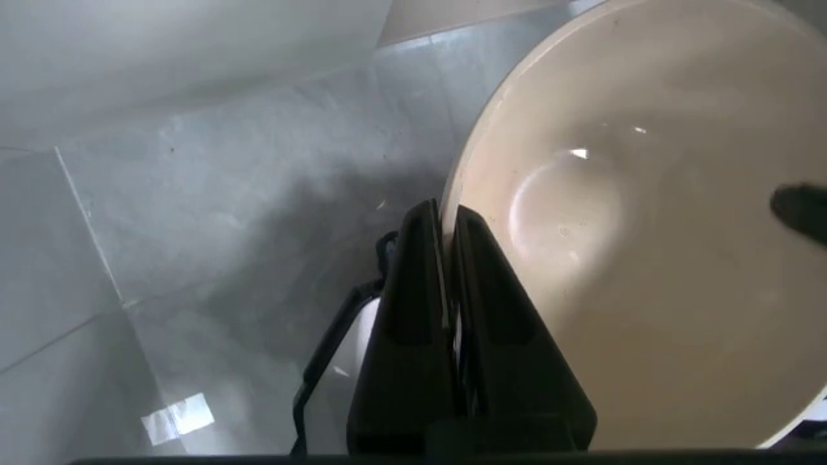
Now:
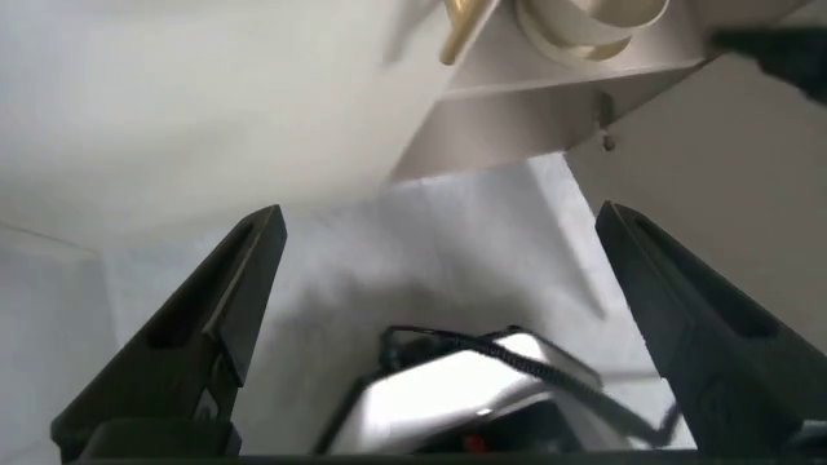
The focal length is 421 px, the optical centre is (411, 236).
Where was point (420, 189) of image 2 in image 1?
[430, 49]
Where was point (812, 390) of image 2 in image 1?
on the gripper
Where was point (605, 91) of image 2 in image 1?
out of view
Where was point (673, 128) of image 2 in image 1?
out of view
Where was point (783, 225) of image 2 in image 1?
out of view
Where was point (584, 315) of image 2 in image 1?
hidden
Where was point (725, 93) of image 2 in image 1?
out of view
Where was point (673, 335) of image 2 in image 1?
on the gripper
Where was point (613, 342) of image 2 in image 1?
hidden
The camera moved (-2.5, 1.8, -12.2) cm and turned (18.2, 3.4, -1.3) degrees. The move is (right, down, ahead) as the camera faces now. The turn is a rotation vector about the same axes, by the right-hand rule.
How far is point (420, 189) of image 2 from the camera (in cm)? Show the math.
Same point in image 1: (430, 49)
Lens distortion: small
Corrected for the turn = (430, 49) rotated by (-18.2, -3.4, 1.3) degrees = (407, 194)
Parallax in x = 407 - 420 = -13 px
Pixels from centre = 407 - 411 = -4 px
Depth = (focal length · move right - pixels from centre · move ahead) / parallax = (421 · (-2.5) - (-4) · (-12.2)) / (-13) = (-1052.5 - 48.8) / (-13) = -1101.3 / (-13) = 84.7 cm
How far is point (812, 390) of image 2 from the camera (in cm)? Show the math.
Same point in image 1: it moves with the camera, so can't triangulate
Depth ≈ 7.5 cm
